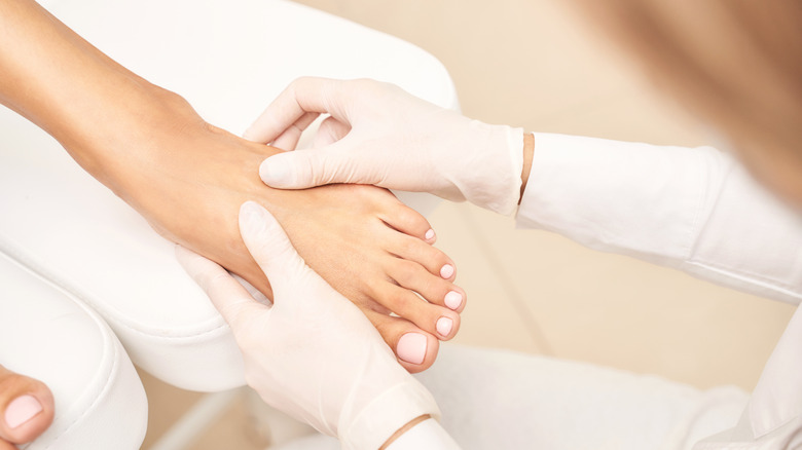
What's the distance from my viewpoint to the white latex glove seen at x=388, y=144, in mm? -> Looks like 566 millimeters.
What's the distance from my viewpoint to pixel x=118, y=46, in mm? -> Looks like 596 millimeters.
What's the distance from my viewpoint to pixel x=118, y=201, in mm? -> Looks like 560 millimeters.
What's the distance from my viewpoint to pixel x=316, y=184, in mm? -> Looks like 565 millimeters.
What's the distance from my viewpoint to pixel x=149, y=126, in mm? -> Looks like 544 millimeters.
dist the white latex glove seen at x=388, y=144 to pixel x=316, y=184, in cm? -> approx 4.4 centimeters
